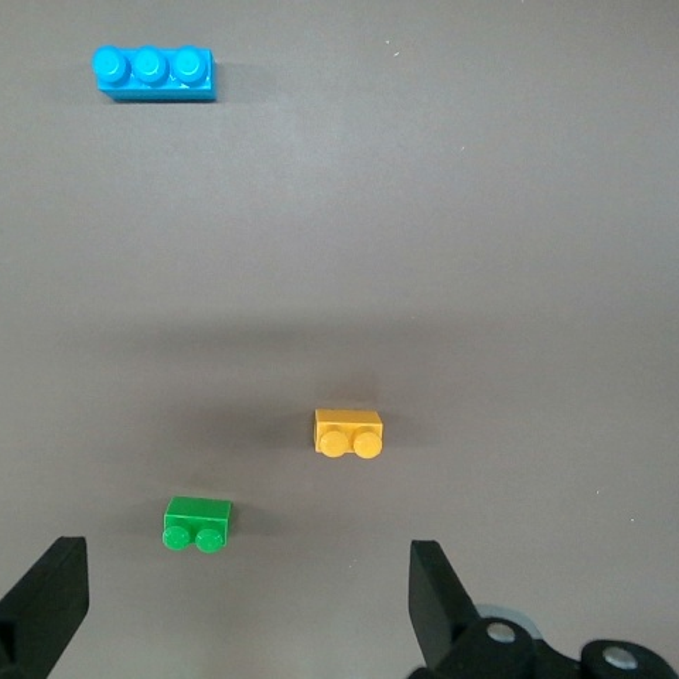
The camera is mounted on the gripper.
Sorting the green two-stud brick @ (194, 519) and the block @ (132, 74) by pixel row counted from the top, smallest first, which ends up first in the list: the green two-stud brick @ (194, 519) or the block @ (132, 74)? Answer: the block
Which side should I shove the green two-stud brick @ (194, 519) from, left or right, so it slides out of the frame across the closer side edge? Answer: right
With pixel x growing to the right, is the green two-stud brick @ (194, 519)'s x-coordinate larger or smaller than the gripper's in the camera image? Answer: smaller
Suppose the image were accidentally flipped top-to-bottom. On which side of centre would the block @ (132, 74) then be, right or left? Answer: left
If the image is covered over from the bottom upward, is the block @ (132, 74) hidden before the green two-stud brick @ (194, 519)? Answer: no
